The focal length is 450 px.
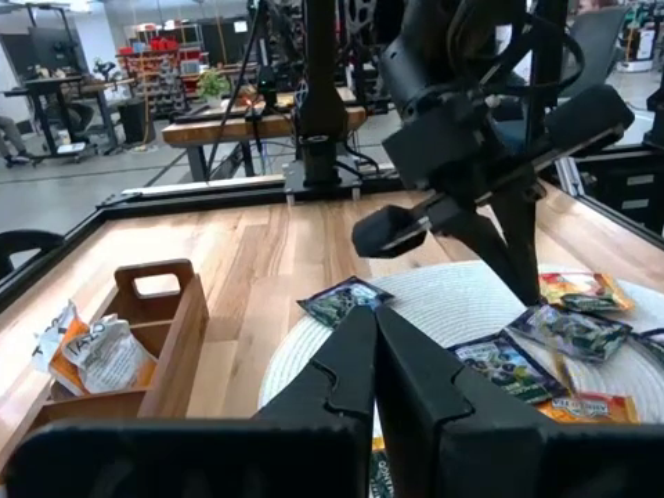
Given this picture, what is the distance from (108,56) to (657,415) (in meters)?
4.695

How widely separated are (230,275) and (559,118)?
0.376 m

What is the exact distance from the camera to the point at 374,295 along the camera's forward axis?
0.441 meters

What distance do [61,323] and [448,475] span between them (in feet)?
1.037

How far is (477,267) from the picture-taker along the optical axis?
1.553ft

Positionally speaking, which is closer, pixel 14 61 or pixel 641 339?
pixel 641 339

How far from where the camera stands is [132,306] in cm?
41.8

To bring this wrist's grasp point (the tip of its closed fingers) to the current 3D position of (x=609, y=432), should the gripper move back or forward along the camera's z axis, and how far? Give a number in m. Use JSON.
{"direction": "back", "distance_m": 0.075}

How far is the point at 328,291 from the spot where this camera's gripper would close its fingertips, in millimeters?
346

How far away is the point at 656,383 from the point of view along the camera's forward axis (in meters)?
0.299

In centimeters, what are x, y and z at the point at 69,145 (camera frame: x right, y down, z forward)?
(-239.5, -94.2, 411.4)

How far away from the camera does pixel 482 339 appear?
1.180ft

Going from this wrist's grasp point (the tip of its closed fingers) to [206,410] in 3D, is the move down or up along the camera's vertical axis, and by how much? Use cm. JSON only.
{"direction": "down", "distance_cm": 9.7}

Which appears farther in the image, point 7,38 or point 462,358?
point 7,38

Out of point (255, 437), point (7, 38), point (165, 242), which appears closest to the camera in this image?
point (255, 437)

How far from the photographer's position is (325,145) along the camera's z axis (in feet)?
2.354

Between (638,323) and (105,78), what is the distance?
14.898 ft

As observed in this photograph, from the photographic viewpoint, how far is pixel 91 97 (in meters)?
4.064

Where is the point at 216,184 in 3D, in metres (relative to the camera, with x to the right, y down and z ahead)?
(-0.204, -0.114, 0.796)

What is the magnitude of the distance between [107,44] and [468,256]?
4.472m

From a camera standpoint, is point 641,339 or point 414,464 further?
point 641,339

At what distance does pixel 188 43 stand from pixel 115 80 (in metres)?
0.735

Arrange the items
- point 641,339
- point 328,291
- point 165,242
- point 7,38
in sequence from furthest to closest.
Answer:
point 7,38, point 165,242, point 328,291, point 641,339

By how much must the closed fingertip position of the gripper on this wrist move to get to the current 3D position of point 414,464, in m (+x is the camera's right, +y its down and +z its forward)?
(0.001, 0.014, -0.040)

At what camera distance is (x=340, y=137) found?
715 millimetres

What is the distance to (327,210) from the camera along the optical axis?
2.248 feet

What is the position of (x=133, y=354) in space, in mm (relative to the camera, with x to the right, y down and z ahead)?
(-144, 77, 326)
